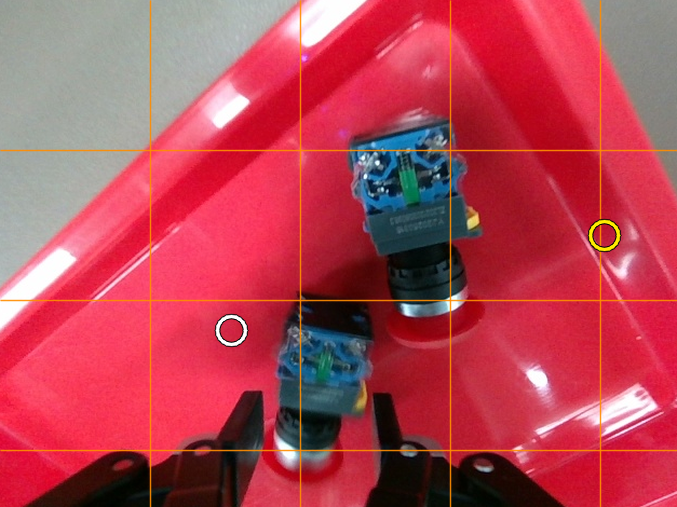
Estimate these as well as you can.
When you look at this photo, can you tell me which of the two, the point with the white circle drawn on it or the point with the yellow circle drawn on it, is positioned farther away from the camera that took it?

The point with the white circle drawn on it is farther.

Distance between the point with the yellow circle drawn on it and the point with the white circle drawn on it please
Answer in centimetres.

About 15.8 centimeters, straight-line.

